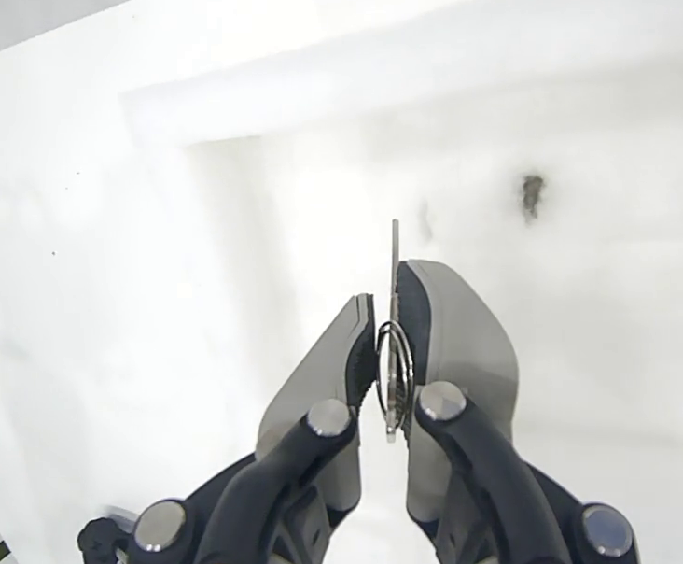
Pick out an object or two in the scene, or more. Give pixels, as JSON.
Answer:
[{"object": "key", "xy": [396, 249]}, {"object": "ring", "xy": [392, 369]}]

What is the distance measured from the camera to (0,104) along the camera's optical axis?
0.262 metres

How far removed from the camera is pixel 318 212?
0.179 metres

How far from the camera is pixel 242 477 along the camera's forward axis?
0.255 feet

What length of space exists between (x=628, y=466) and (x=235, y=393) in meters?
0.199

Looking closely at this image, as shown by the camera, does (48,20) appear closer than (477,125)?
No

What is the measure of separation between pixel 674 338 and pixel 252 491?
13.0cm

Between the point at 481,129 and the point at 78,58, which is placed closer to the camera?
the point at 481,129

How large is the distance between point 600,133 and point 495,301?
0.206 ft

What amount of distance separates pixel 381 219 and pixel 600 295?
8.0 cm

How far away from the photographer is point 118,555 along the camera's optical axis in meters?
0.353

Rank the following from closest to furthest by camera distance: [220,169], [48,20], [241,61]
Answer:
[241,61] → [220,169] → [48,20]

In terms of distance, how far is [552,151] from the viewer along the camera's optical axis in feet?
0.436

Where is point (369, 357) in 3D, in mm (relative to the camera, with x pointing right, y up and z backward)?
(6, -19, -110)

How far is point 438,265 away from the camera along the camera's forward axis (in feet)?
0.385

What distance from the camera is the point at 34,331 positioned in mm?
336

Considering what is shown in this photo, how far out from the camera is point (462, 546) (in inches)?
2.94

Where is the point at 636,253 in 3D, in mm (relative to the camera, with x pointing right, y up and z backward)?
(91, 9, -128)
